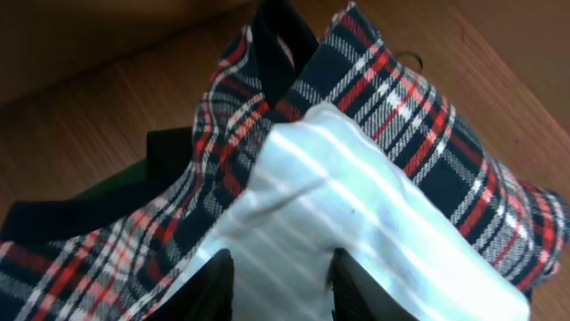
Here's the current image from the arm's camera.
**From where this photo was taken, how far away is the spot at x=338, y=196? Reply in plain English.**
It's 9.1 centimetres away.

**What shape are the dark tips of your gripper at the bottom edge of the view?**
Narrow, with pointed tips

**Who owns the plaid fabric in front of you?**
I can't tell from the photo who owns it.

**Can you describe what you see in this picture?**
Two dark gripper tips are in front of a pale, light blue cloth lying on red, white and dark blue plaid fabric, with a brown wooden surface behind.

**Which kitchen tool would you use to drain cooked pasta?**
A colander

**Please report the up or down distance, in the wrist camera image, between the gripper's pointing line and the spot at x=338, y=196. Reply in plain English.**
Should be 2.2 centimetres up.

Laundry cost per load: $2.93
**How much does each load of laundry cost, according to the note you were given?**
$2.93 per load

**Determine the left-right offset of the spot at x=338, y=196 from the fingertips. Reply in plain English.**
About 1.7 centimetres to the right, I think.

